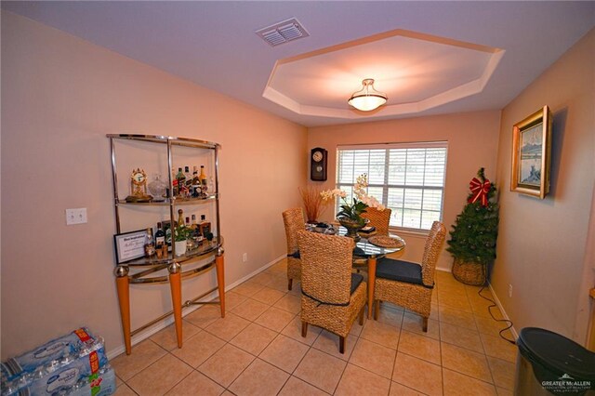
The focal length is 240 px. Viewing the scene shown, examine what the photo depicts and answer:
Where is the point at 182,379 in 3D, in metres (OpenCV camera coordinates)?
(-0.84, 1.32, 1.72)

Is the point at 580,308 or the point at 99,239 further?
the point at 99,239

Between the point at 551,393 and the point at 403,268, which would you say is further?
the point at 403,268

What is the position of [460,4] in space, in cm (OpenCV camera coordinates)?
(86, -102, 125)

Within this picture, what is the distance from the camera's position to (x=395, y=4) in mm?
1252

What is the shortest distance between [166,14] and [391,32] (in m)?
1.47

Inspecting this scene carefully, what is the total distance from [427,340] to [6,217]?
3245 millimetres

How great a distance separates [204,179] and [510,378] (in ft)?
9.92

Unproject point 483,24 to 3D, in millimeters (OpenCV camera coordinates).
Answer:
(1116, -1038, 1415)

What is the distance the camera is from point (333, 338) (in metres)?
2.17

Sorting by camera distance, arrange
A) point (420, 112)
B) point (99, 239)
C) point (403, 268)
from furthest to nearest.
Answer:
1. point (420, 112)
2. point (403, 268)
3. point (99, 239)

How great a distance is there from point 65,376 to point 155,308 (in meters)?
0.81

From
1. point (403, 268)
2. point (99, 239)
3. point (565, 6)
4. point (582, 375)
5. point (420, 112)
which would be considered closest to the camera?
point (582, 375)

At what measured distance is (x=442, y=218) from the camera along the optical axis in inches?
142

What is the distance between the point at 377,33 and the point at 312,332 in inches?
98.2

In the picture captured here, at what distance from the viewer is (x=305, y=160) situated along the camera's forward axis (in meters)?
4.61

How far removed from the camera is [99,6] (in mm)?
1341

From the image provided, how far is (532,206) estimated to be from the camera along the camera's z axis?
6.86 feet

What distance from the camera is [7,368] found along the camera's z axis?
1.36 meters

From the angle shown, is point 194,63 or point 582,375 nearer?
point 582,375

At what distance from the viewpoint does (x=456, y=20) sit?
1381 millimetres

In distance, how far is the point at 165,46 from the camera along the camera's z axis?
174 centimetres

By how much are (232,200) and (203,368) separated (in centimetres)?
173
